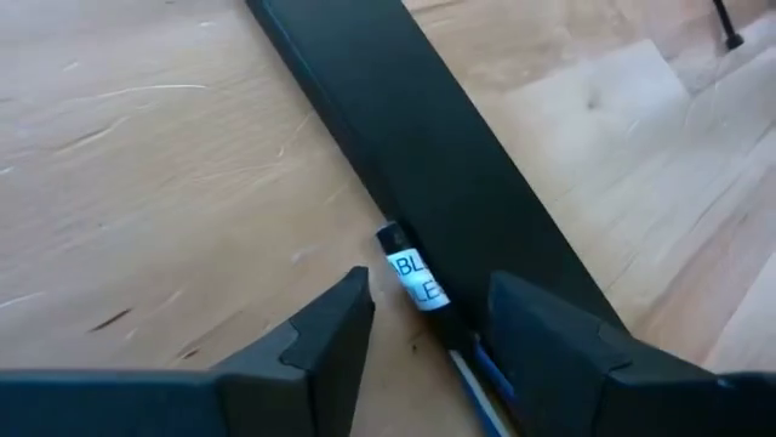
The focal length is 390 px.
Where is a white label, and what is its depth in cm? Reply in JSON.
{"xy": [416, 277], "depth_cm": 9.9}
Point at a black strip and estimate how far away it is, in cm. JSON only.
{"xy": [440, 176], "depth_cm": 11.2}
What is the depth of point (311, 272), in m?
0.10
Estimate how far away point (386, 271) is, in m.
0.10
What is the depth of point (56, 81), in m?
0.09
